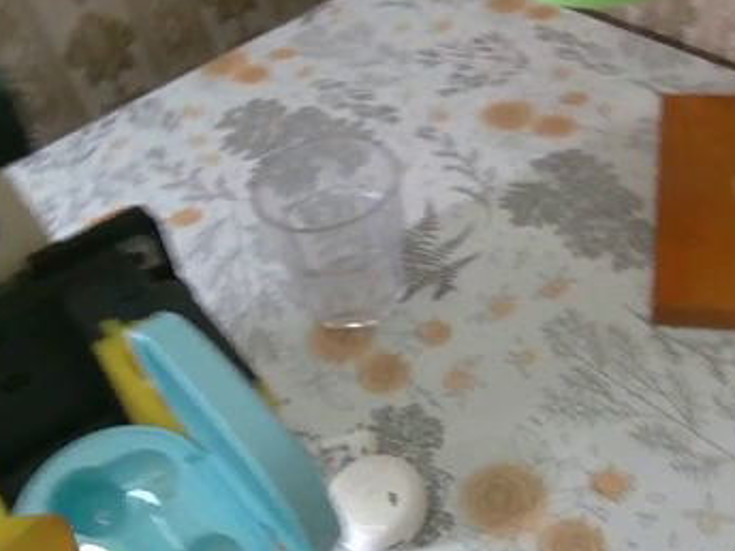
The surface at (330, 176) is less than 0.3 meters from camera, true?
no
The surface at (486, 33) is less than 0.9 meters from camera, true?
yes
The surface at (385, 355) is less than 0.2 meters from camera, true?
no
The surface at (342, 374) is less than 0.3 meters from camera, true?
no
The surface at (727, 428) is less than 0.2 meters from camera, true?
no
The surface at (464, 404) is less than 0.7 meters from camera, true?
yes
